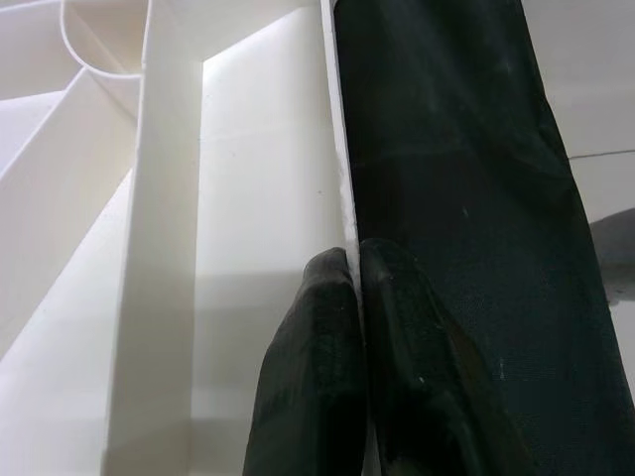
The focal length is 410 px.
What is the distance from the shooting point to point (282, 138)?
165 millimetres

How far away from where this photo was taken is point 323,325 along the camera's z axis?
6.5 cm

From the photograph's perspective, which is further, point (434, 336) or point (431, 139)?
point (431, 139)

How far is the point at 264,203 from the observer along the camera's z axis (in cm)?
15.4

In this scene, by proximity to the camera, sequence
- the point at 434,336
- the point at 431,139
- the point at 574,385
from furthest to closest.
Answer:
the point at 431,139, the point at 574,385, the point at 434,336

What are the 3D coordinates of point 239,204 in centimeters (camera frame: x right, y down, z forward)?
(-3.1, -1.3, 15.7)

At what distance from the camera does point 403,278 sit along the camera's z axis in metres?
0.072

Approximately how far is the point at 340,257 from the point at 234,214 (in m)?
0.078

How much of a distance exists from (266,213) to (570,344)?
10.8cm

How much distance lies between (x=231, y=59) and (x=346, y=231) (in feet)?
0.433

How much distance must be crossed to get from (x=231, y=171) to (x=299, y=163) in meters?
0.029

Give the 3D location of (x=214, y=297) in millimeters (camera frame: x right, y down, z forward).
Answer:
(-37, 21, 142)

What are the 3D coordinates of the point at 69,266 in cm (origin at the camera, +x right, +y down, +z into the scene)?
(-10.1, 1.1, 16.2)

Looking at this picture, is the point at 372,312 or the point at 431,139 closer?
the point at 372,312

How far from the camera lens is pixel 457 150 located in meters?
0.146

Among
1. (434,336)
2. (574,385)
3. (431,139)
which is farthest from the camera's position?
(431,139)

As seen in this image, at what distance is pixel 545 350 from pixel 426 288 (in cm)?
6.9

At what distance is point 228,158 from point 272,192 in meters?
0.028

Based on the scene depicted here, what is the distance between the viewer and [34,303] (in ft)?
0.510

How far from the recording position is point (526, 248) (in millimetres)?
128

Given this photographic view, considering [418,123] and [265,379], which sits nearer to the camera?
[265,379]

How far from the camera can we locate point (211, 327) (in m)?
0.137

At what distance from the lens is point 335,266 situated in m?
0.082
